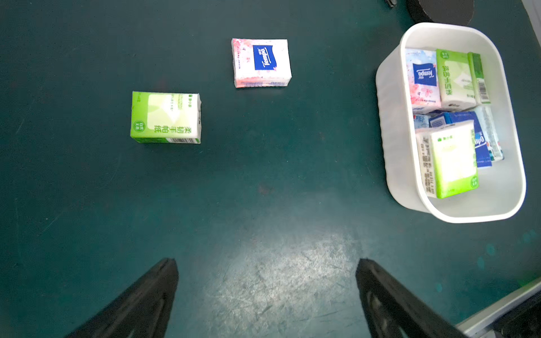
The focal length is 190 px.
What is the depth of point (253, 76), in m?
0.239
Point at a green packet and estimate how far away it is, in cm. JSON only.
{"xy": [165, 117], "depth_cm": 21.5}
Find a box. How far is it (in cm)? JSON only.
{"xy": [389, 146], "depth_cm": 26.8}
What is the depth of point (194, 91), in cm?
25.1
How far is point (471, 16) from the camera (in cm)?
32.6
